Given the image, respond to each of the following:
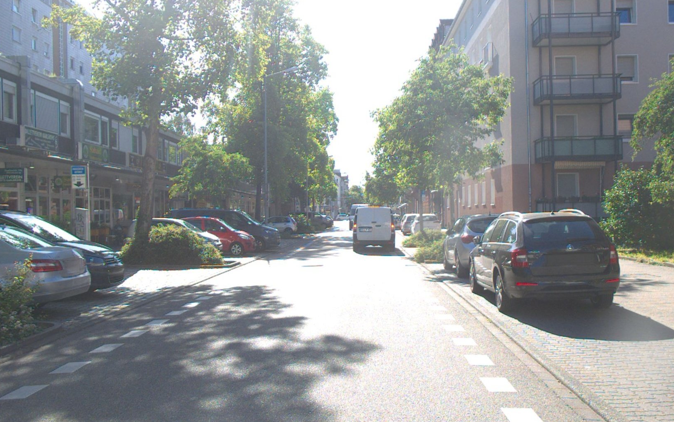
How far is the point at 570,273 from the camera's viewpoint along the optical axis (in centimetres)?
934

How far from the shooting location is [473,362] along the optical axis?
6960mm

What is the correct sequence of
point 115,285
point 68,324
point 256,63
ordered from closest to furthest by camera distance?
point 68,324
point 115,285
point 256,63

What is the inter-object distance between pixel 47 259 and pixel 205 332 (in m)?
3.21

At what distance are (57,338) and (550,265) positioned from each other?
6944mm

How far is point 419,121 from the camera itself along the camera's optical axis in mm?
21454

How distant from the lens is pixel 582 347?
7511 millimetres

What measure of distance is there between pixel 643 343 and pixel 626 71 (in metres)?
29.3

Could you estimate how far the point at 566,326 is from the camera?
873 centimetres

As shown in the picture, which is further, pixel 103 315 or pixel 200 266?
pixel 200 266

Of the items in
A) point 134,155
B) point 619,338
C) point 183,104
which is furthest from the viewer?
point 134,155

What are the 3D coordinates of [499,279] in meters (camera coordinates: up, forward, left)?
(-1.04, 10.51, -2.58)

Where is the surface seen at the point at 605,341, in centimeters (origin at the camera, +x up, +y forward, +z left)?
(-145, 773, -314)

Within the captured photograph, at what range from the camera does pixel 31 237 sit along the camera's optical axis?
1168cm

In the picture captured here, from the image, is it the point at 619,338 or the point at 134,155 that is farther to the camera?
the point at 134,155

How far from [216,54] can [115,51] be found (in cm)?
328

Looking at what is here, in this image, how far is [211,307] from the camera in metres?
11.9

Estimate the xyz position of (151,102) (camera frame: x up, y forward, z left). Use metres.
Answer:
(3.15, 20.62, 5.69)

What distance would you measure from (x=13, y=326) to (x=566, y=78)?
28359mm

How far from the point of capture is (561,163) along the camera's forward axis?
3224 centimetres

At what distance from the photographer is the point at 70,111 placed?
1251 inches

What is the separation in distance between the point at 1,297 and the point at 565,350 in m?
7.36

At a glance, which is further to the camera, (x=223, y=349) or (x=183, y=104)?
(x=183, y=104)
